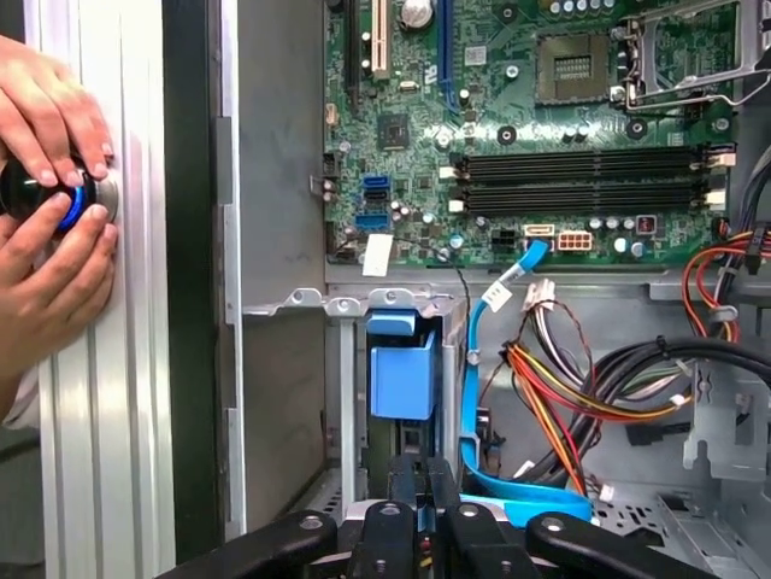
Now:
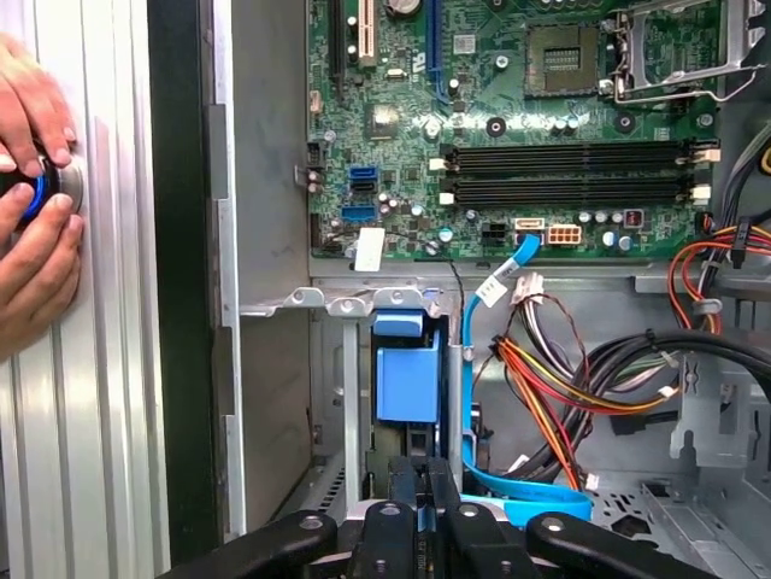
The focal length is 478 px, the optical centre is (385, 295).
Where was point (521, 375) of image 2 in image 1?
[527, 381]
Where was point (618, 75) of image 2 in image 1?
[629, 81]
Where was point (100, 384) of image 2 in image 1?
[129, 382]
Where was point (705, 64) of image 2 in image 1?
[720, 68]
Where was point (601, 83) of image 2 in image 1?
[612, 90]
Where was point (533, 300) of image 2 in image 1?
[543, 307]
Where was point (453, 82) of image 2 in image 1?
[464, 93]
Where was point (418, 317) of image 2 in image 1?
[411, 317]
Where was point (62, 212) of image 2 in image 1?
[97, 222]
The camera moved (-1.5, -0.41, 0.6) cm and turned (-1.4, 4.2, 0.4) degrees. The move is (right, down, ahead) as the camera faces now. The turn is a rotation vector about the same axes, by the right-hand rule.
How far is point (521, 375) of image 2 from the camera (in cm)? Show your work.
Match in image 1: (527, 381)
Lens distortion: small
With the camera's turn undone = (527, 381) rotated by (1.4, -4.2, -0.4) degrees = (490, 367)
Disparity in x = 490 - 521 = -31 px
Pixels from centre = 490 - 385 = 105 px
Depth = (focal length · move right - pixels from centre · move ahead) / disparity = (478 · (-1.5) - 105 · 0.6) / (-31) = (-717 - 63) / (-31) = -780 / (-31) = 25.2 cm
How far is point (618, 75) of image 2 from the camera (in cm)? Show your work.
Match in image 1: (629, 81)
Lens distortion: small
With the camera's turn undone = (629, 81) rotated by (1.4, -4.2, -0.4) degrees = (587, 73)
Disparity in x = 587 - 618 = -31 px
Pixels from centre = 587 - 385 = 202 px
Depth = (focal length · move right - pixels from centre · move ahead) / disparity = (478 · (-1.5) - 202 · 0.6) / (-31) = (-717 - 121.2) / (-31) = -838.2 / (-31) = 27.0 cm
